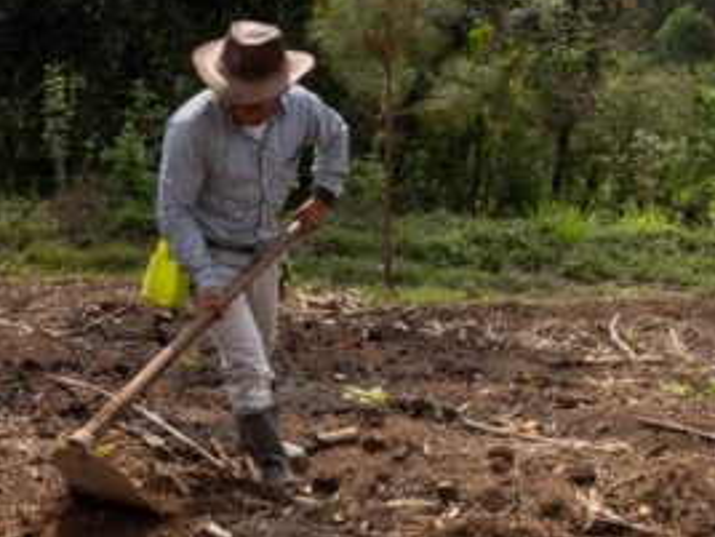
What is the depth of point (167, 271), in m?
4.96
